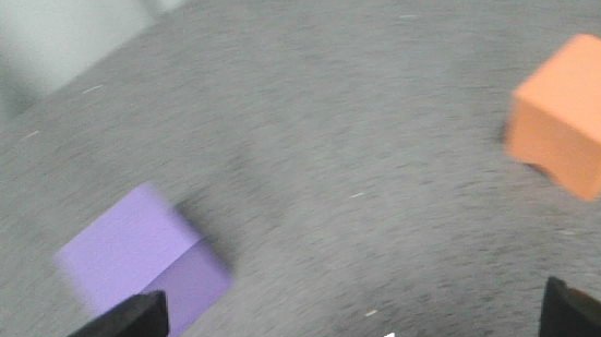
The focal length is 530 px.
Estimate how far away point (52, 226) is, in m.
0.406
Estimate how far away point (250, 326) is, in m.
0.334
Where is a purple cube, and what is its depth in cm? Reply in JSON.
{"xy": [139, 248], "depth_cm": 30.5}
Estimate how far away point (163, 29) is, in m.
0.503
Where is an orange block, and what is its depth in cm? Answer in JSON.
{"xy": [587, 113], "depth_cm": 29.5}
